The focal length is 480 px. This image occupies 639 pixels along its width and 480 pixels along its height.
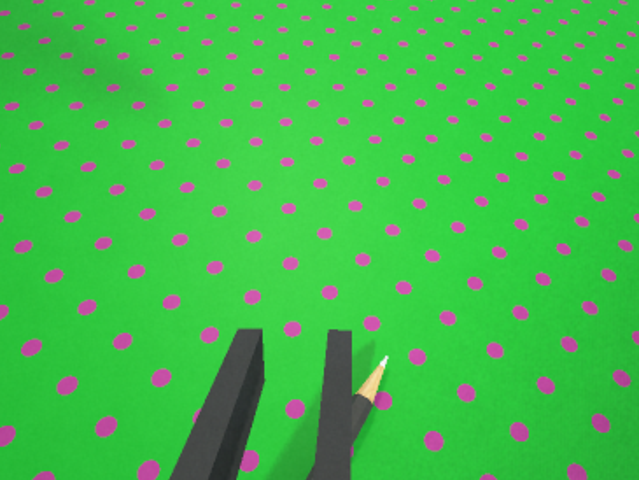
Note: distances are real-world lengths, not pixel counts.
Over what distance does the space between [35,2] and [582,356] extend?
39.4cm

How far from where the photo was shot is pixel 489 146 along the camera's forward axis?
0.26 metres

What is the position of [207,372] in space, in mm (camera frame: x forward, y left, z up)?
(185, 41, -49)

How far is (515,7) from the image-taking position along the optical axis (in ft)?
1.19

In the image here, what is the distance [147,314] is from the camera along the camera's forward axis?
0.657 ft

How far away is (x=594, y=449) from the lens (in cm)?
16.4

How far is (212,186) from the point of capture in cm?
24.4

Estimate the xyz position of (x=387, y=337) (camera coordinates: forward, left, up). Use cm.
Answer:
(19.3, -2.8, -3.9)

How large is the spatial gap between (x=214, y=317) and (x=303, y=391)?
0.157ft

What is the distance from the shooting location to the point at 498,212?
0.23 metres

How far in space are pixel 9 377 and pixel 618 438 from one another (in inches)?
8.76

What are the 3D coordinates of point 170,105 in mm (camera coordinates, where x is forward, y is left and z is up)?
(282, 82, 75)

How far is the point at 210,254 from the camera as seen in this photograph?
0.22 metres

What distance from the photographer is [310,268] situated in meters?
0.21

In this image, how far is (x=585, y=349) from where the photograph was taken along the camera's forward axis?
0.618 feet
